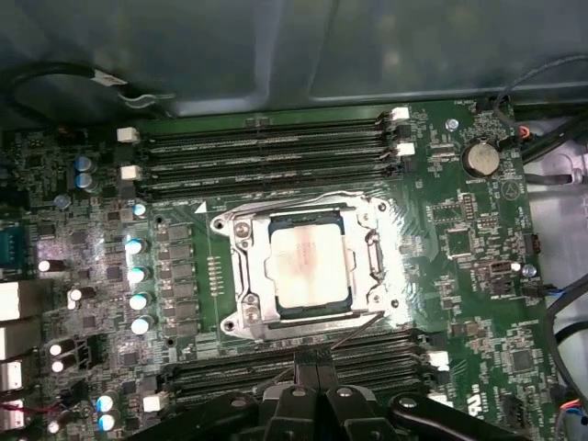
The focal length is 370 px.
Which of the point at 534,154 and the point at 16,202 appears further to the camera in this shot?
the point at 534,154

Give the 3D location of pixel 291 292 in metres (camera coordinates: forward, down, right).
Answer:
(0.196, 0.037, 0.000)

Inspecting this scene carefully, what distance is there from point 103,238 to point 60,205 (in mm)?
28

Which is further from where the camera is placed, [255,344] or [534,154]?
[534,154]

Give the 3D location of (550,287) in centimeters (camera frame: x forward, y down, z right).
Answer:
(20.6, 3.6, 14.8)

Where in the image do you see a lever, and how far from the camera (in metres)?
[358,331], 0.205 metres

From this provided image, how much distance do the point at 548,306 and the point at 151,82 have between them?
0.256 meters

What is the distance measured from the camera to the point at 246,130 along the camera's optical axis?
206 mm

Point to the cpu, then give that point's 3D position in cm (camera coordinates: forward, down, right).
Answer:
(308, 267), at (19.8, 2.4, 0.9)

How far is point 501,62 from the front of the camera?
0.189m

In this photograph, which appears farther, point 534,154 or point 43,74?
point 534,154

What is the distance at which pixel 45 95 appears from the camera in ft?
0.532

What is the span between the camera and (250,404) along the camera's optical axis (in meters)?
0.103

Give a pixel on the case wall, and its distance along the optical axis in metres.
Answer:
[276, 55], 0.160 metres

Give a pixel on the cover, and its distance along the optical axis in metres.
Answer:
[250, 267], 0.197 metres

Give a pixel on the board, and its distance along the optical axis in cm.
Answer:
[459,230], 21.8 cm

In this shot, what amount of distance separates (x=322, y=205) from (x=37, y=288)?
0.499 ft

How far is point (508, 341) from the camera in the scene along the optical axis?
0.216 metres

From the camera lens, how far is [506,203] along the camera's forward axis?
22.4 cm

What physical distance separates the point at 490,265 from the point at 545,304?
0.052 metres

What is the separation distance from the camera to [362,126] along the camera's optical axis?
8.40 inches

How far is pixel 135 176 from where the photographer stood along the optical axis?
0.181 meters
